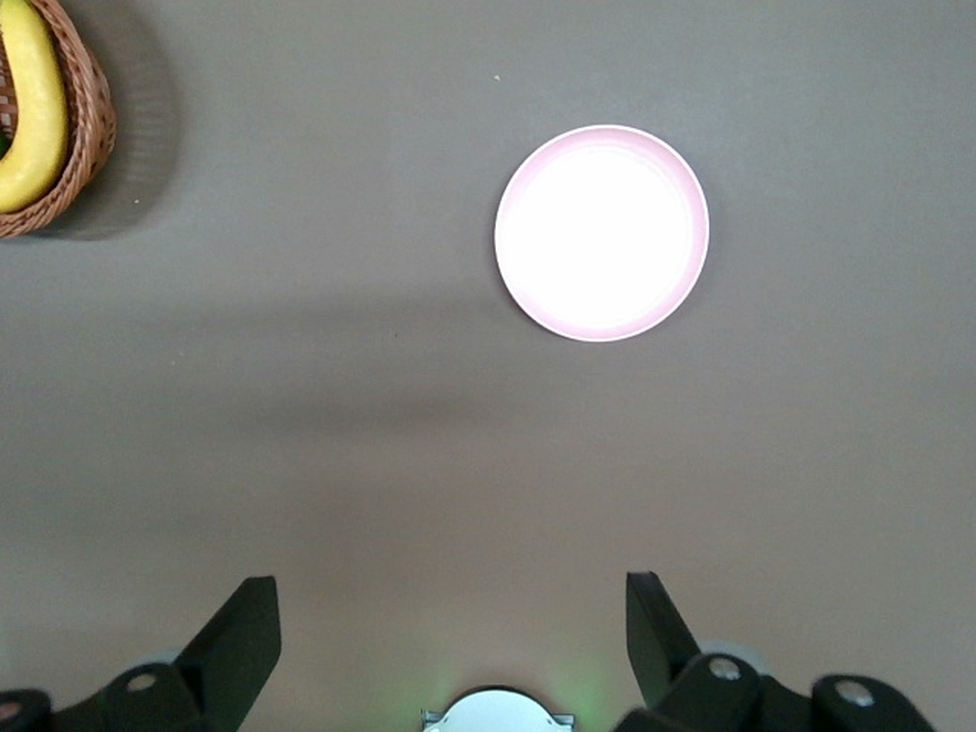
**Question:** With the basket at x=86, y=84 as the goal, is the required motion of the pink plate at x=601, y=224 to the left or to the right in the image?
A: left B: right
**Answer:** A

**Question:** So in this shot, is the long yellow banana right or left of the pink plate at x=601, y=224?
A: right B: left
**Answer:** B

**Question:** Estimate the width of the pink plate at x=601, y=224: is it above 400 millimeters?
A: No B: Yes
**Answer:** A

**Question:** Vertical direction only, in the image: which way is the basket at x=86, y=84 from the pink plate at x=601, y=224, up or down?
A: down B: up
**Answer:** B

